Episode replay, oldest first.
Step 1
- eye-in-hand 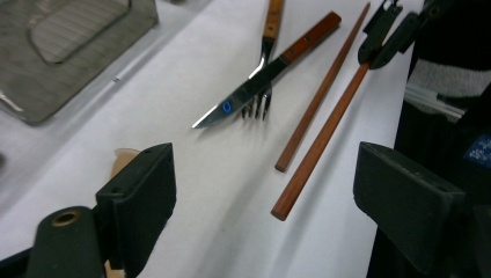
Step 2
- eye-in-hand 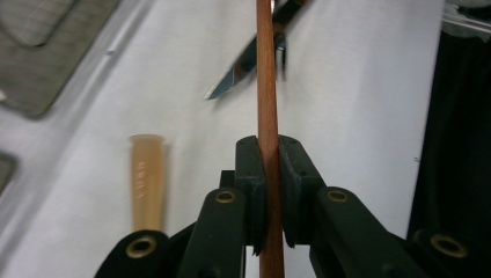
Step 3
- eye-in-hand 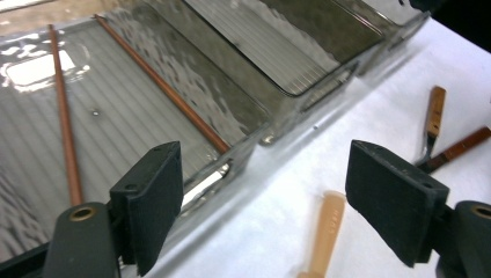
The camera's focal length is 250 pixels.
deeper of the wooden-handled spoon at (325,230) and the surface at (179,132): surface at (179,132)
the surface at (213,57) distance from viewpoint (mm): 228
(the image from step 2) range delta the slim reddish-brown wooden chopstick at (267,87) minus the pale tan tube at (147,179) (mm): -25
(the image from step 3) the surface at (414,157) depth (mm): 276
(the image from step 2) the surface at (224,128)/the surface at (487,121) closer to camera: surface at (224,128)
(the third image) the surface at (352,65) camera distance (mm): 240
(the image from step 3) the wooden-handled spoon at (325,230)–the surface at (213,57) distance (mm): 177
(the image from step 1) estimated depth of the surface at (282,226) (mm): 160
